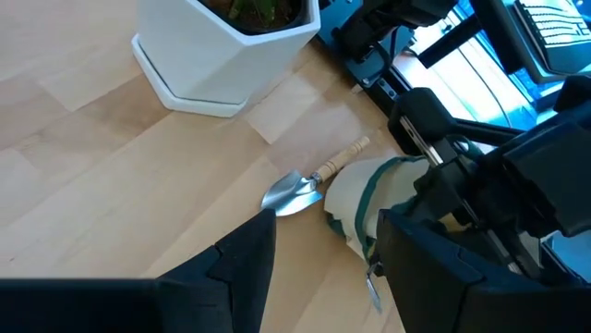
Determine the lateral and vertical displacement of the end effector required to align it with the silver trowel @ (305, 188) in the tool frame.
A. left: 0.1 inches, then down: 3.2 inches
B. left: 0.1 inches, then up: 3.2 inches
A
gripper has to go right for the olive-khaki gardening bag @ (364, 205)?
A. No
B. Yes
B
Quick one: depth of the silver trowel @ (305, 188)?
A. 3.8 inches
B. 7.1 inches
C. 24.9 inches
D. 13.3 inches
D
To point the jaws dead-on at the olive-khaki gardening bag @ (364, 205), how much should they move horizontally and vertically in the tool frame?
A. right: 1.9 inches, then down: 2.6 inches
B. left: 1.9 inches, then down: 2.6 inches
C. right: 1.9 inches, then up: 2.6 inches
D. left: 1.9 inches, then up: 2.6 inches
A
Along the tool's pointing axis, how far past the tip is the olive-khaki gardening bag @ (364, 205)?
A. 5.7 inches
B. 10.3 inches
A
